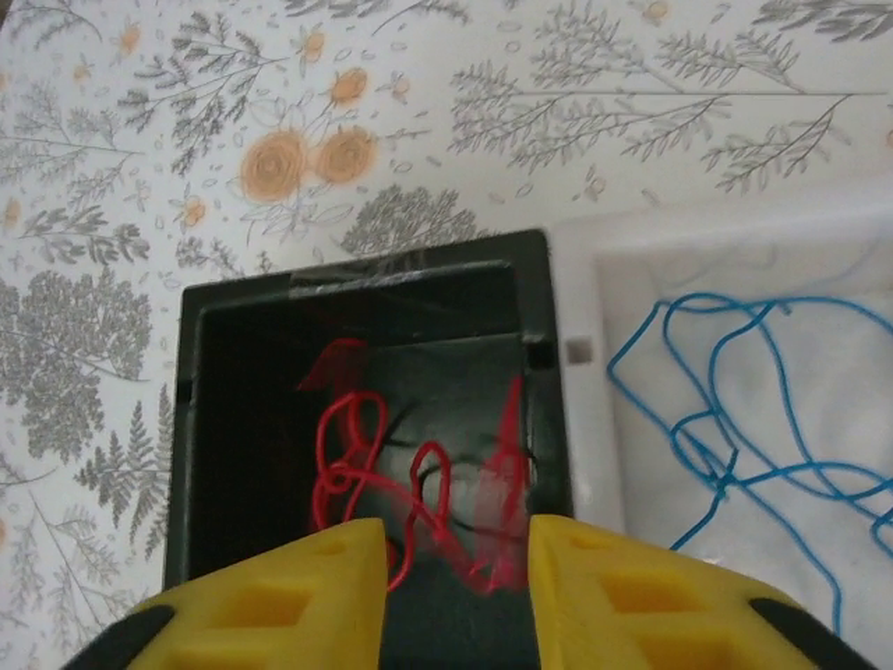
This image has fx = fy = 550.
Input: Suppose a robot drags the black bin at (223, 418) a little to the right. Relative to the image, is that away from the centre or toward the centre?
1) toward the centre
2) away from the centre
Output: 1) toward the centre
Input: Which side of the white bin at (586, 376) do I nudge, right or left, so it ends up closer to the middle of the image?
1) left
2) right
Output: 2) right
